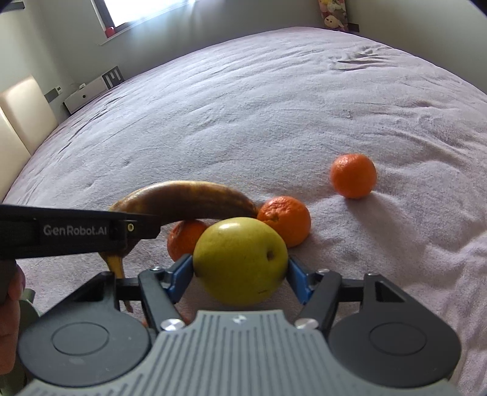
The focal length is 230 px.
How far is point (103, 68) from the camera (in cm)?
160.9
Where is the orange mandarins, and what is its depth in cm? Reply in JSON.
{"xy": [353, 175], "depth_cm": 18.7}
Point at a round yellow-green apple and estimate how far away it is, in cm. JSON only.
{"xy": [240, 259], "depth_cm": 11.3}
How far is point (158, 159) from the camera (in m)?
0.362
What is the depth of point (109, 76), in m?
1.506
